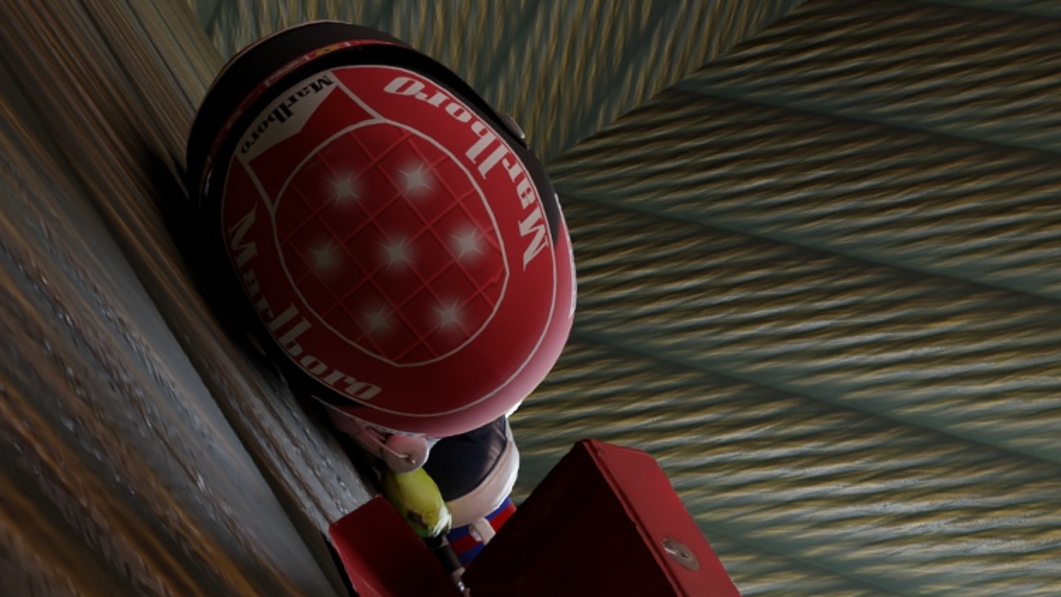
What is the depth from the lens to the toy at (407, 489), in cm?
95.4
